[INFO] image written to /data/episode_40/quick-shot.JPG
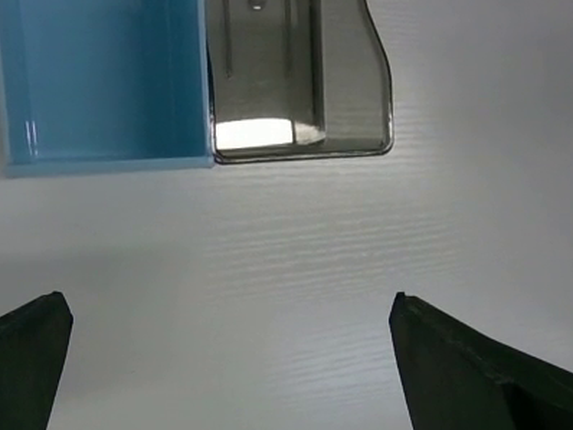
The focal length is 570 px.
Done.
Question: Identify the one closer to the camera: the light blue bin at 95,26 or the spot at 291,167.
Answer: light blue bin at 95,26

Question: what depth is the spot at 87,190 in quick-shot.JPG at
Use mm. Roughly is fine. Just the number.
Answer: 266

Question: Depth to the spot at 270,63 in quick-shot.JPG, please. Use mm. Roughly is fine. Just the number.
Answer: 289

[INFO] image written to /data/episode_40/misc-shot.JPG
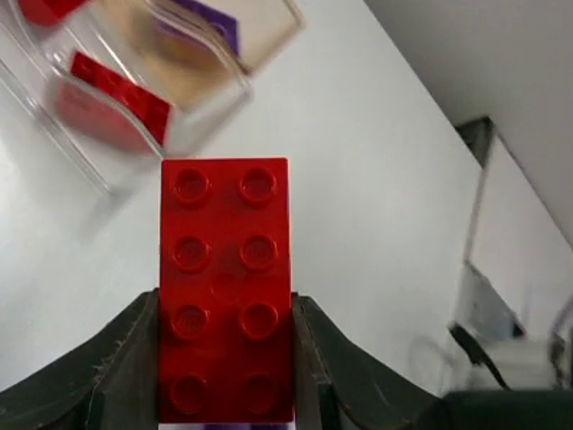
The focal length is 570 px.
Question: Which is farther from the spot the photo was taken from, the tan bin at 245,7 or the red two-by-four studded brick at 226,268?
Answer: tan bin

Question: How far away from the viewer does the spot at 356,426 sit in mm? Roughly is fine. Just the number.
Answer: 60

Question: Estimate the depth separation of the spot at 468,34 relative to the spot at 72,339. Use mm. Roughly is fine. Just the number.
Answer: 338

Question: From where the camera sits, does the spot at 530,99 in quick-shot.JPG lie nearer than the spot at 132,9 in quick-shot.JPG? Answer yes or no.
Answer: No

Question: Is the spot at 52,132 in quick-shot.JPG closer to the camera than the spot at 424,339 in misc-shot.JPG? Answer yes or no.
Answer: Yes

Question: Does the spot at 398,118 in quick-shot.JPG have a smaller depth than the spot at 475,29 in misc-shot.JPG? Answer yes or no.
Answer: Yes

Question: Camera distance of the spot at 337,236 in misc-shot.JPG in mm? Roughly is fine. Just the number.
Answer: 446

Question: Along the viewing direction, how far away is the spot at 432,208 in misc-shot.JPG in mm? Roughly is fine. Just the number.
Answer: 561

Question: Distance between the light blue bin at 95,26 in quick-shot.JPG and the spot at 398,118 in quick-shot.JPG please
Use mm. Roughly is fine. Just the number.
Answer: 163

